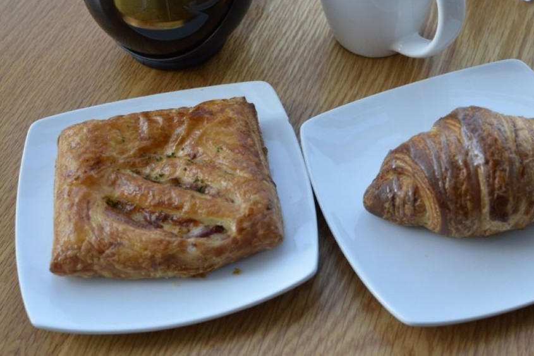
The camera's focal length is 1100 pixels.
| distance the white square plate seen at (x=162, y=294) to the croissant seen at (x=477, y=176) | 0.200 m |
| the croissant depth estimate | 0.649 m |
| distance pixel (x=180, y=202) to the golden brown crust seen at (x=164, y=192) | 0.013 m |
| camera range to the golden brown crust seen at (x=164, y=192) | 0.673 m |
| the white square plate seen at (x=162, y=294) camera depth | 0.655 m |
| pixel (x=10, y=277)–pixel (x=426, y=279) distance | 0.259 m |
